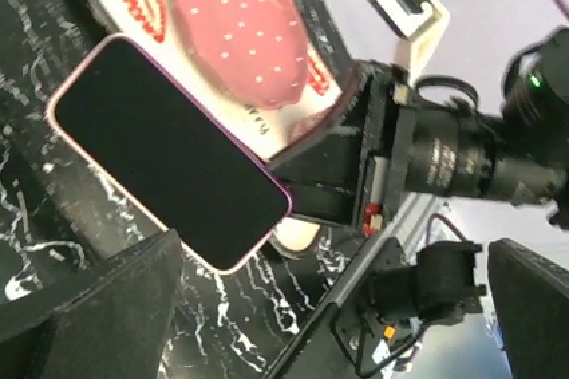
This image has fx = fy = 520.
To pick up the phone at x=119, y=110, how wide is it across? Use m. Looks like 0.069 m.
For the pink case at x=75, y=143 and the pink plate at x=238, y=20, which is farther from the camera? Looks like the pink plate.
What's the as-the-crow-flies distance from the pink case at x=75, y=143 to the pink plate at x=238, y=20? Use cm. ~31.7 cm
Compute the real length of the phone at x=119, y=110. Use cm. close to 14.8 cm
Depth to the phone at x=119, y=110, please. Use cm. 30.0 cm, roughly.
